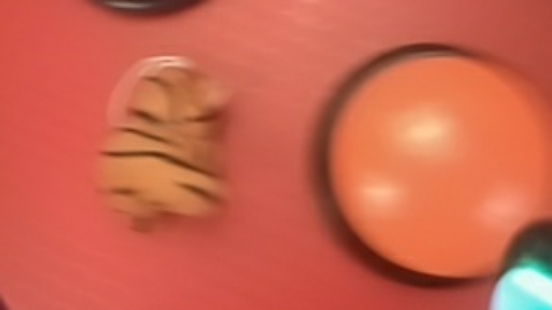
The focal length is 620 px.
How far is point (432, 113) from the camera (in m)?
0.213
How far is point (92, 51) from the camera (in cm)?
25.6
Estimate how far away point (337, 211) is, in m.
0.239
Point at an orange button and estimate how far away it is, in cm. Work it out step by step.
Position in the image: (447, 145)
Endpoints: (362, 242), (523, 81)
Apparent size = sqrt((523 - 362)**2 + (242 - 81)**2) = 228 px
True size ~ 7.9 cm
Depth = focal length * true size / apparent size = 620 * 7.9 / 228 = 21.5 cm
